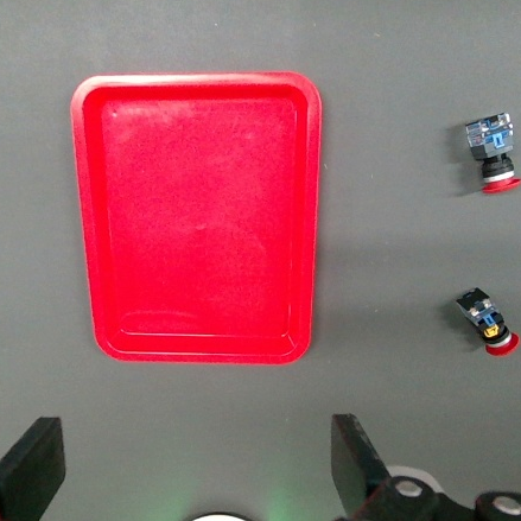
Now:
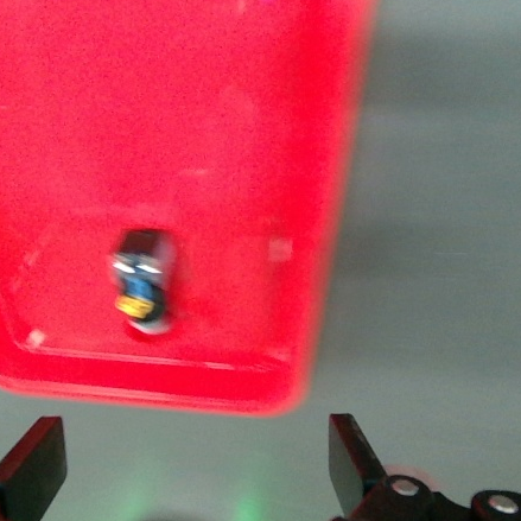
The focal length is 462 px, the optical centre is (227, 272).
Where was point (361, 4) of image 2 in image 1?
[321, 114]
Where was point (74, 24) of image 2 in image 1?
[188, 130]
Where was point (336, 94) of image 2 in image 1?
[314, 152]
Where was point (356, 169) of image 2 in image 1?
[328, 195]
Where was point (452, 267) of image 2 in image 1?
[389, 250]
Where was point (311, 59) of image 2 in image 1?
[301, 140]
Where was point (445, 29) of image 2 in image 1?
[360, 126]
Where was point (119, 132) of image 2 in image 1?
[205, 181]
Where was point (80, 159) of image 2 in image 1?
[182, 197]
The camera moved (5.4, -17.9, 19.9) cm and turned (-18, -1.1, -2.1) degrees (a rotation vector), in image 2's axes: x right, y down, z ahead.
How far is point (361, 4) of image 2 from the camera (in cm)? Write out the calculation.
Same point in image 1: (321, 114)
Lens distortion: small
With the camera's turn undone = (321, 114) rotated by (18, 1.1, 2.1) degrees = (358, -71)
Disparity in y = -71 - 4 = -75 px
Pixels from centre = -71 - 272 = -343 px
Depth = (focal length · move down - pixels from centre · move ahead) / disparity = (462 · (-17.9) - (-343) · 19.9) / (-75) = (-8269.8 - (-6825.7)) / (-75) = -1444.1 / (-75) = 19.3 cm
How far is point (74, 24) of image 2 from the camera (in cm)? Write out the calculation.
Same point in image 1: (188, 130)
Lens distortion: small
With the camera's turn undone = (188, 130) rotated by (18, 1.1, 2.1) degrees = (200, -54)
Disparity in x = 200 - 74 = 126 px
Pixels from centre = 200 - 227 = -27 px
Depth = (focal length · move right - pixels from centre · move ahead) / disparity = (462 · 5.4 - (-27) · 19.9) / 126 = (2494.8 - (-537.3)) / 126 = 3032.1 / 126 = 24.1 cm
